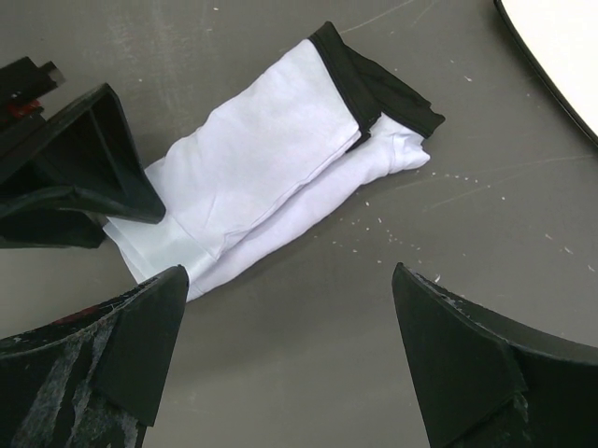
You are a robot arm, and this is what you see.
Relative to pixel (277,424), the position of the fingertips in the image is higher.
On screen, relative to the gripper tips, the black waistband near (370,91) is higher.
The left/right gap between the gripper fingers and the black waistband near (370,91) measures 52 mm right.
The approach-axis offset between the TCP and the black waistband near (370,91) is 146 mm.
